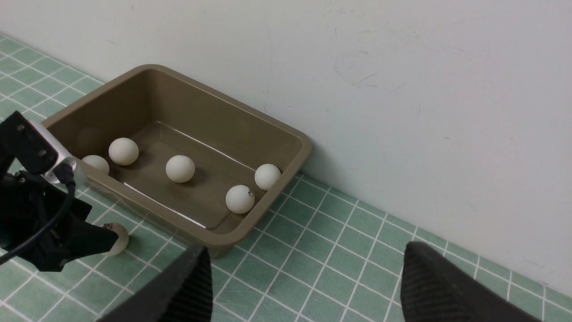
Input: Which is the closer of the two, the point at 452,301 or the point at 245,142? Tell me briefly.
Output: The point at 452,301, by the look of it.
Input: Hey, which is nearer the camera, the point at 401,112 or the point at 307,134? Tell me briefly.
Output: The point at 401,112, I think.
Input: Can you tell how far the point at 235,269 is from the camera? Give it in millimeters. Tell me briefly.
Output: The point at 235,269 sits about 512 mm away.
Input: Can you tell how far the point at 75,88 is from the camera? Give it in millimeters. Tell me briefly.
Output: Looks like 697 mm.
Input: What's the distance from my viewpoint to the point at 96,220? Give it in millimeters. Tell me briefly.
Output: I'd say 525 mm.
